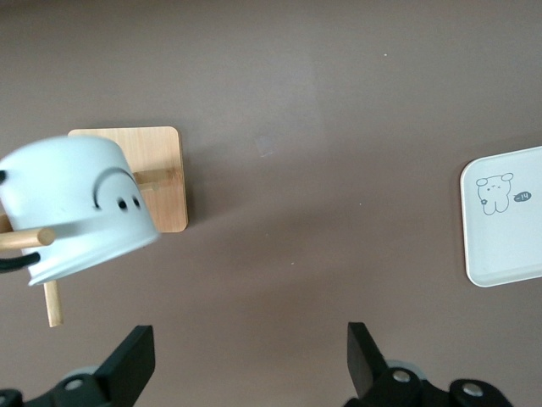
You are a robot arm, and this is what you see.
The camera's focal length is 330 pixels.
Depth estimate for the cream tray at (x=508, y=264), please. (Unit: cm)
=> Maybe 54.4 centimetres.
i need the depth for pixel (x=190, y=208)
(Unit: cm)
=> Estimated at 51.0 centimetres.
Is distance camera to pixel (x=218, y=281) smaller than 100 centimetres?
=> Yes.
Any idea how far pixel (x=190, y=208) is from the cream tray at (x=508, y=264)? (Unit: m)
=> Around 0.531 metres.
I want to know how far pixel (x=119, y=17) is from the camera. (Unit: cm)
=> That's 45.0 centimetres.
